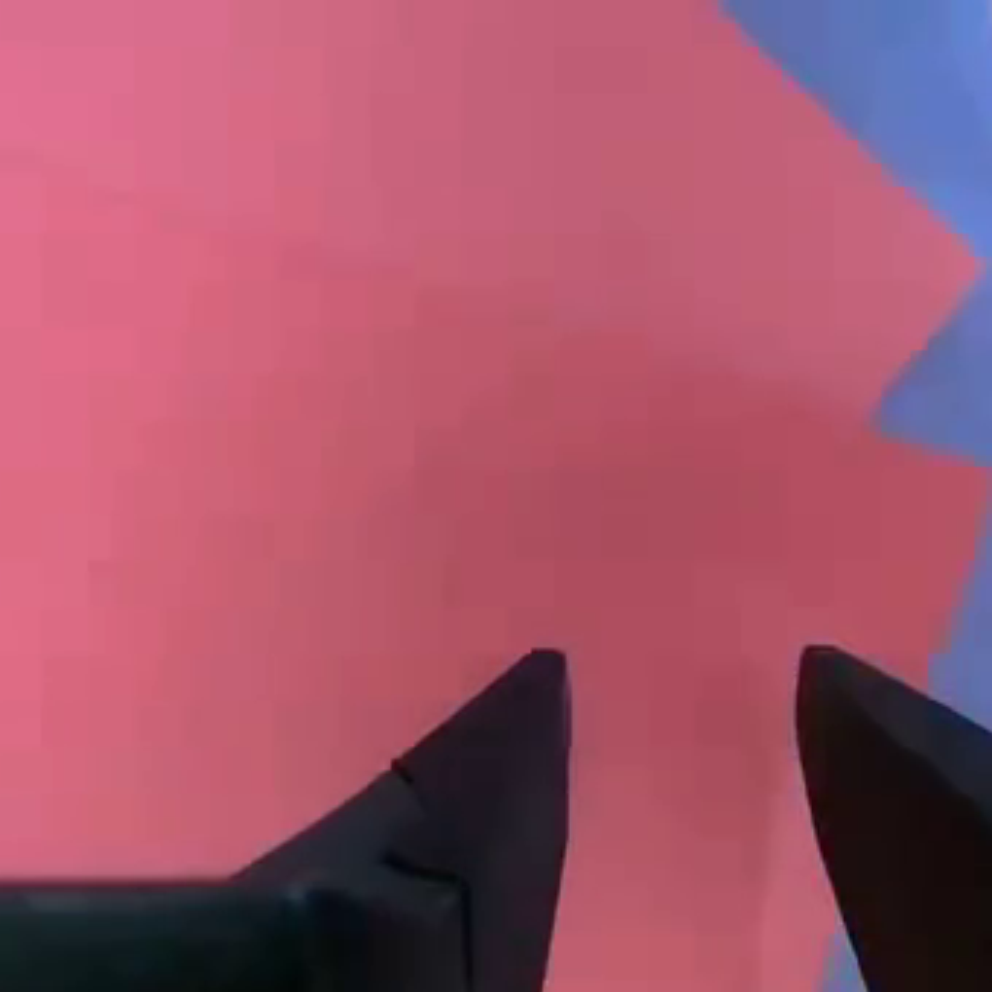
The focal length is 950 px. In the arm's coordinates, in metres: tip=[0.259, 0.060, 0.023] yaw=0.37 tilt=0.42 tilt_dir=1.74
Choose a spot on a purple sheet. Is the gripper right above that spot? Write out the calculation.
Purple sheet: at (981, 380)
Spot straight below the gripper: (671, 683)
Error right in the picture: about 0.044 m
Error up in the picture: about 0.042 m
Picture right, in the arm's axes = (cos(yaw), sin(yaw)) = (cos(0.37), sin(0.37)) = (0.932, 0.362)
Picture up, in the arm's axes = (-sin(yaw), cos(yaw)) = (-0.362, 0.932)
Move = error right * picture right + error up * picture up = 0.044 * (0.932, 0.362) + 0.042 * (-0.362, 0.932) = (0.026, 0.055) m
Goal = tip + move = (0.259, 0.060) + (0.026, 0.055) = (0.285, 0.115) m
Length of the move = sqrt(0.026^2 + 0.055^2) = 0.061 m
Lined up (within 0.02 m)? 0.061 >= 0.02, so no
